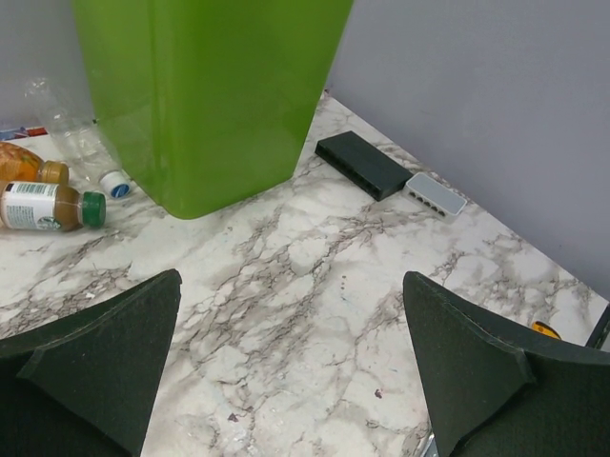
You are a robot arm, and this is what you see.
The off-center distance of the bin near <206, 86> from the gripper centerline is 9.5cm left.
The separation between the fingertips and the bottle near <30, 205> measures 38.3cm.
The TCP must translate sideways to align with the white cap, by 23.9cm left.
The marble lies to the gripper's left.
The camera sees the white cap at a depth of 47.5cm.
